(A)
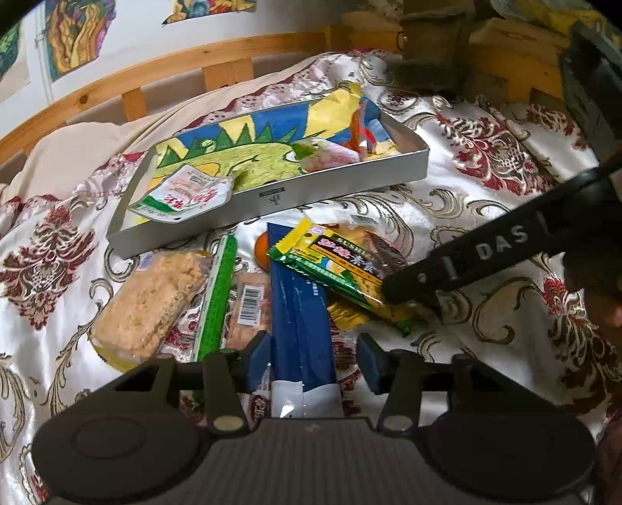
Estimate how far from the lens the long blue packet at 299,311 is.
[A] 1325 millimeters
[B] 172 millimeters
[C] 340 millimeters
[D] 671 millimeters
B
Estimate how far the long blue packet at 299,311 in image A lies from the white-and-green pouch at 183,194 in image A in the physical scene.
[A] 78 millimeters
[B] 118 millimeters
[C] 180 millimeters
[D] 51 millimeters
C
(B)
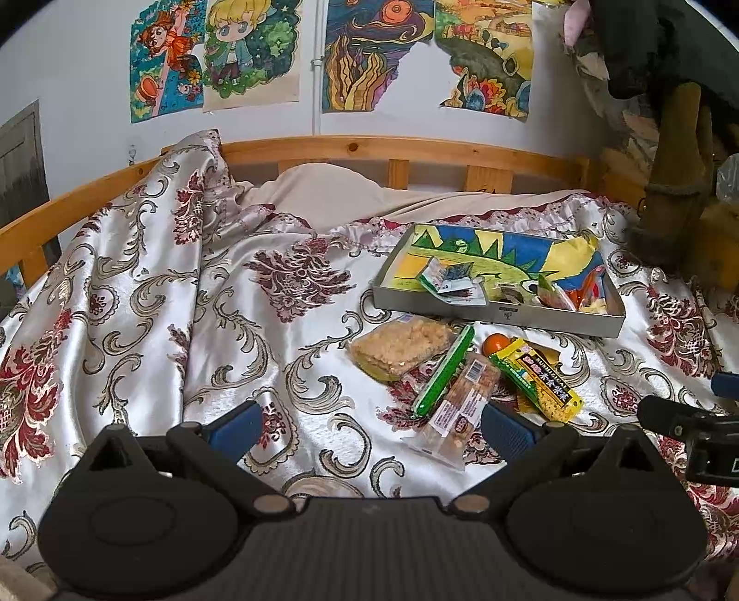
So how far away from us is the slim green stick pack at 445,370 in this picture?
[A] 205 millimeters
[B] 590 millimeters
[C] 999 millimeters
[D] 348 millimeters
D
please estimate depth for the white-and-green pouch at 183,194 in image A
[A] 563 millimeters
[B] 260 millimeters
B
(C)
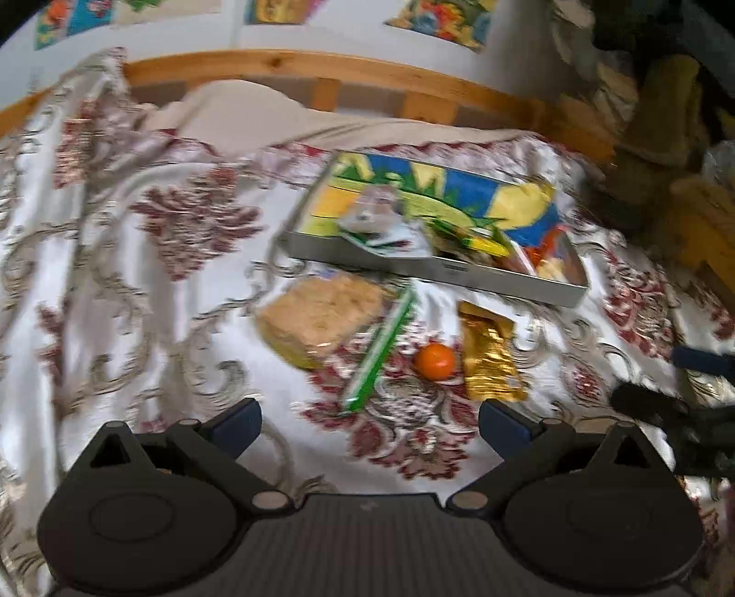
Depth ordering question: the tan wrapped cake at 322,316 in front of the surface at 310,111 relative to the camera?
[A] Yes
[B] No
A
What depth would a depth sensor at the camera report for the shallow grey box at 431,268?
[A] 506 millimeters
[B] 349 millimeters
B
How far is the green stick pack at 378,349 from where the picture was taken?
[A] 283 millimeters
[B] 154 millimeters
A
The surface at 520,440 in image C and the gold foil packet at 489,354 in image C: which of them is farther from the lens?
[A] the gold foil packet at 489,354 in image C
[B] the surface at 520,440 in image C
A
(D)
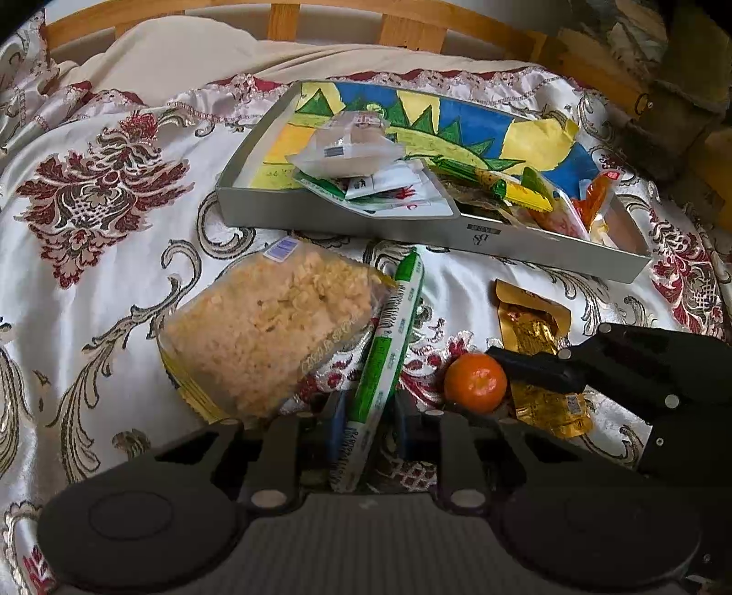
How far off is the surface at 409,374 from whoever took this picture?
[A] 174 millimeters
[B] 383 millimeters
A
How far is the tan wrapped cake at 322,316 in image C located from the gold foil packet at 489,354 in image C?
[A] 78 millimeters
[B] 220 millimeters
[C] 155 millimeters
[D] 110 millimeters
C
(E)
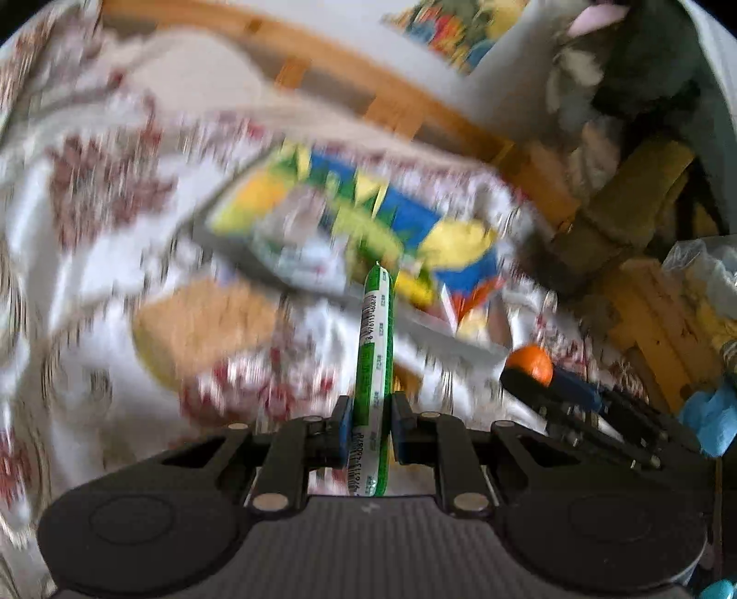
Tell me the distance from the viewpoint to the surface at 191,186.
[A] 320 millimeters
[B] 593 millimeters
A
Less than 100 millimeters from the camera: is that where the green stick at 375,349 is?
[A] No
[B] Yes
A
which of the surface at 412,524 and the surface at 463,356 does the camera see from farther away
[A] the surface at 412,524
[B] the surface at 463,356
B
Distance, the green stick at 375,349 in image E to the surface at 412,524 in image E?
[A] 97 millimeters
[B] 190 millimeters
A
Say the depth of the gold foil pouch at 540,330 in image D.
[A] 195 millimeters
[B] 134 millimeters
A
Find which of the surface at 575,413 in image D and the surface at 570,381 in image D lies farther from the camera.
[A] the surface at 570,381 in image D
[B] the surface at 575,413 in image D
B
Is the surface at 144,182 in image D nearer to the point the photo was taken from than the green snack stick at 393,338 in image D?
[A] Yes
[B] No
B
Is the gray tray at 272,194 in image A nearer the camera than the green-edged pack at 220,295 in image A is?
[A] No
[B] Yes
A
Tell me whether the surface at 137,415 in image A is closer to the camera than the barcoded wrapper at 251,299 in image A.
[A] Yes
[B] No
A
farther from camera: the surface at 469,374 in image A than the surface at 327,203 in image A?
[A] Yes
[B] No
B
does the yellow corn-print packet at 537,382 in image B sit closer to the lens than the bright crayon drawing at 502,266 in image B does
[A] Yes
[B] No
A
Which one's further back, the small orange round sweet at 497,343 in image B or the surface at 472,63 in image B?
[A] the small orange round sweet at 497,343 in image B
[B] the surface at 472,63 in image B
B
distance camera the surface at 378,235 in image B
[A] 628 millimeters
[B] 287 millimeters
A
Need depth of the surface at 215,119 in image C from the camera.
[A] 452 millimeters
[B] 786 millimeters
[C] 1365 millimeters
A
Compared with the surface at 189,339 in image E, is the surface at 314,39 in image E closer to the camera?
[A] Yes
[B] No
B
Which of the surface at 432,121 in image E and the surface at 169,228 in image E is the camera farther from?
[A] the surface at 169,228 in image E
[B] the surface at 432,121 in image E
B
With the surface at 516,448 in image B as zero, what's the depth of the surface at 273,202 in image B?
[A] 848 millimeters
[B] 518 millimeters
B
